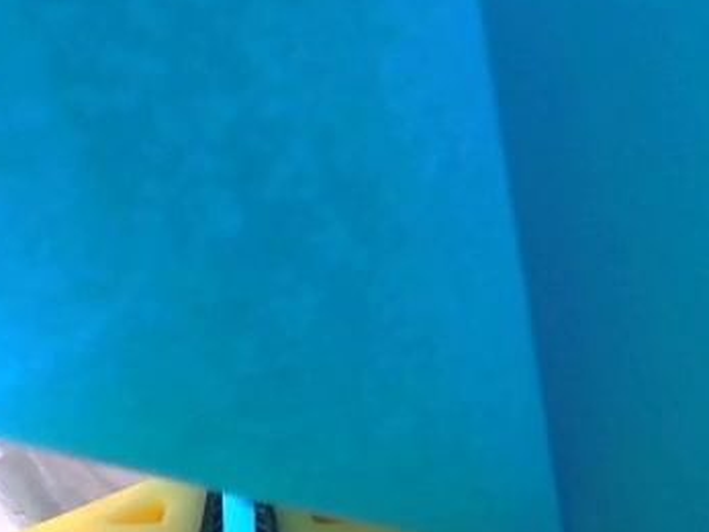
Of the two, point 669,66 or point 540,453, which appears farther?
point 540,453

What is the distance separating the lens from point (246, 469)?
0.219ft

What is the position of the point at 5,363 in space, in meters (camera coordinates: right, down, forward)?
(-0.026, 0.007, 0.058)

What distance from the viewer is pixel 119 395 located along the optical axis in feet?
0.202

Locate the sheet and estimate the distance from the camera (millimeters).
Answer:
(95, 82), 49 millimeters

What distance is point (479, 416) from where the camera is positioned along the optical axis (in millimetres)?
66

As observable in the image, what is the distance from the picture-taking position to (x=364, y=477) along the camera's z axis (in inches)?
2.71

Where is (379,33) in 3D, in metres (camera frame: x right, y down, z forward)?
(0.002, -0.015, 0.051)

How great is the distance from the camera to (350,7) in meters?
0.050

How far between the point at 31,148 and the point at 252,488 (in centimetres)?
3.4

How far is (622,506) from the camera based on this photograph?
0.065 m

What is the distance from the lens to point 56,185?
0.052 meters

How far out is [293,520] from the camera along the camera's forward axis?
0.077 m

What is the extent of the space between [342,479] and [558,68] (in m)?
0.037
